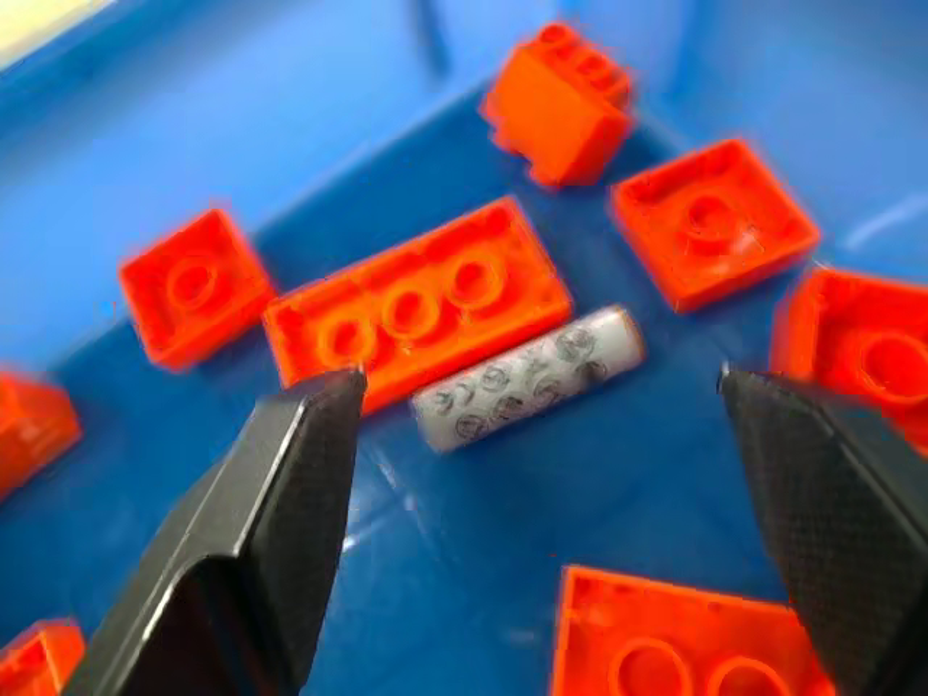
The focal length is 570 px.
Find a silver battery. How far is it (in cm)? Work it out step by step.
Position in the image: (524, 377)
Edge pixels: (420, 428), (637, 331)
Span in the image = sqrt((637 - 420)^2 + (428 - 331)^2) = 238 px
Real span: about 5.2 cm
Depth = focal length * real span / span in the image = 570 * 5.2 / 238 = 12.5 cm
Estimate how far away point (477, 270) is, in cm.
13.3
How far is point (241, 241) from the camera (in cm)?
14.4
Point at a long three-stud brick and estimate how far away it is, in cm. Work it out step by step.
Position in the image: (421, 309)
Edge pixels: (282, 375), (545, 255)
Span in the image = sqrt((545 - 282)^2 + (375 - 255)^2) = 289 px
Real span: about 6.5 cm
Depth = focal length * real span / span in the image = 570 * 6.5 / 289 = 12.8 cm
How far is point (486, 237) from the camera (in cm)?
13.5
